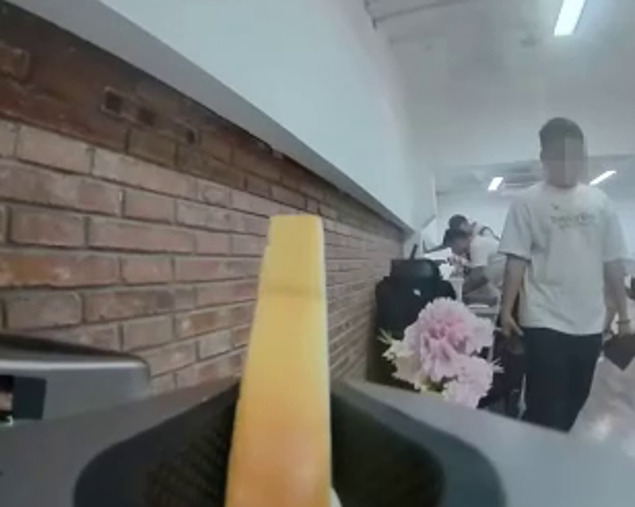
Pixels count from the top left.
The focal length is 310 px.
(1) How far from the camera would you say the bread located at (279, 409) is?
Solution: Its depth is about 9 cm.
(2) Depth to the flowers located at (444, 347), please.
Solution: About 31 cm from the camera.
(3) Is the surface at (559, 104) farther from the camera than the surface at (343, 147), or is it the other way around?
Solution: The surface at (559, 104) is further away.
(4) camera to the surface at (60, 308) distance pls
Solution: The depth is 37 cm.
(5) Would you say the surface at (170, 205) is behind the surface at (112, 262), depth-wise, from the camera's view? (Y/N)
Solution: Y
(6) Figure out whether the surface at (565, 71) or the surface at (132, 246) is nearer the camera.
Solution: It's the surface at (132, 246).
